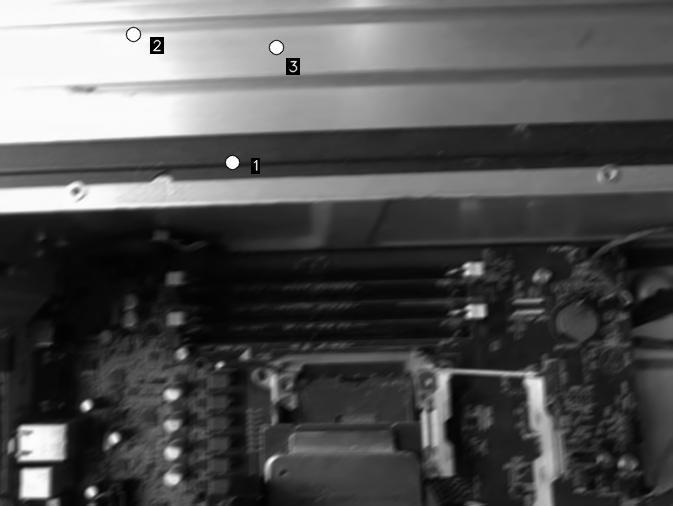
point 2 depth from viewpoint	12.7 in
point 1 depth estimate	5.6 in
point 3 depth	12.8 in
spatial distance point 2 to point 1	9.1 in
